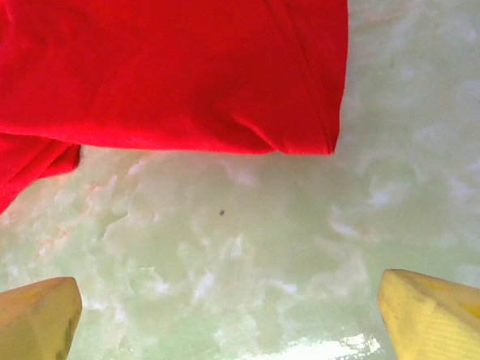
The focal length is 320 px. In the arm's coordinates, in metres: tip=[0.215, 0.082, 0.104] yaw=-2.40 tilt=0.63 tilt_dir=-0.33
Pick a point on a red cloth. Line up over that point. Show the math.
Red cloth: pixel (190, 60)
Spot straight below the gripper: (282, 245)
Gap right in the image: about -0.048 m
Gap up in the image: about 0.112 m
Image right, in the arm's axes = (cos(yaw), sin(yaw)) = (cos(-2.40), sin(-2.40)) = (-0.737, -0.675)
Image up, in the arm's axes = (-sin(yaw), cos(yaw)) = (0.675, -0.737)
Move = gap right * image right + gap up * image up = -0.048 * (-0.737, -0.675) + 0.112 * (0.675, -0.737) = (0.111, -0.050) m
New position = tip + move = (0.215, 0.082) + (0.111, -0.050) = (0.326, 0.032) m
Distance to move = sqrt(0.111^2 + (-0.050)^2) = 0.122 m
Lined up before the move (within 0.02 m)? 0.122 >= 0.02, so no
